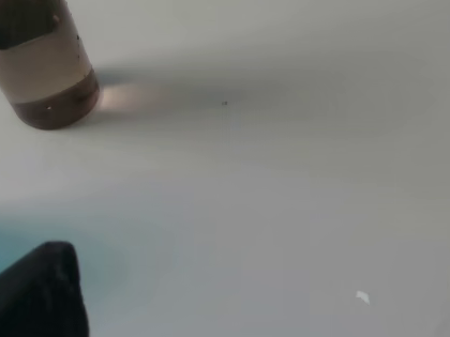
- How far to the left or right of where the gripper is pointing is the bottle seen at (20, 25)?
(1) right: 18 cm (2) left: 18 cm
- (2) left: 18 cm
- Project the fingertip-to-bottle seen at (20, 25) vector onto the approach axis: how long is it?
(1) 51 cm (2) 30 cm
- (2) 30 cm
